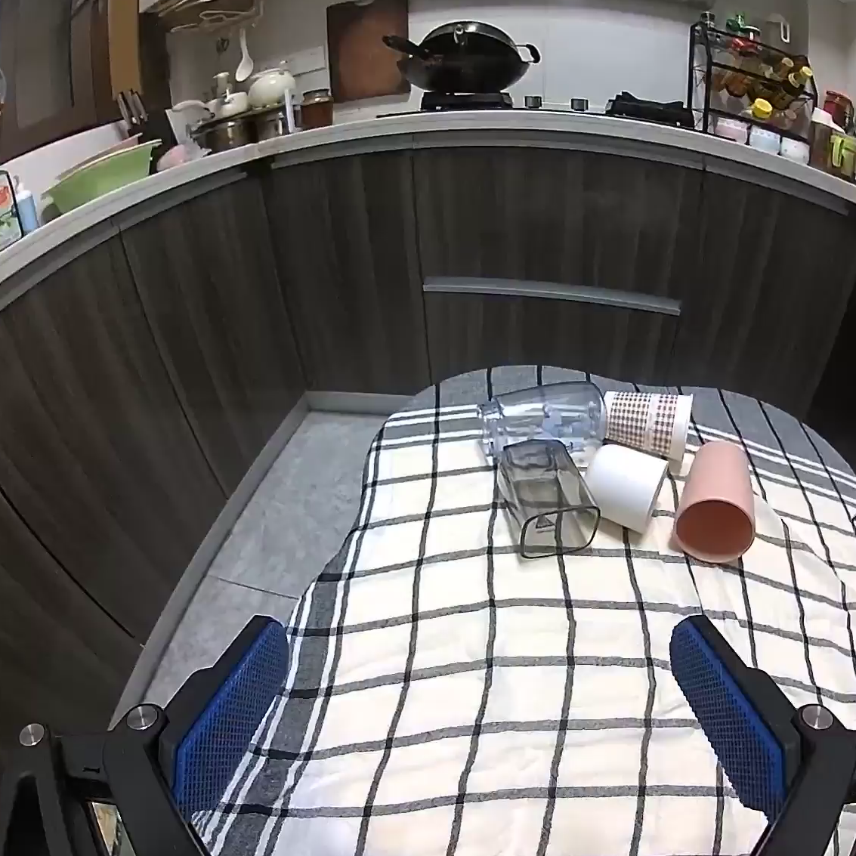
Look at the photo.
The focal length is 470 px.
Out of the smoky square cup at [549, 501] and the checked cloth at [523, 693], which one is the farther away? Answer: The smoky square cup.
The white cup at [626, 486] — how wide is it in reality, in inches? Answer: 2.5 inches.
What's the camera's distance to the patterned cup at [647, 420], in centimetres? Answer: 44.3 centimetres.
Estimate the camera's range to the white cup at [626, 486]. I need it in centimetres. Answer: 37.4 centimetres.
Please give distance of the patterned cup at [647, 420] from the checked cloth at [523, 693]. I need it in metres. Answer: 0.290 metres.
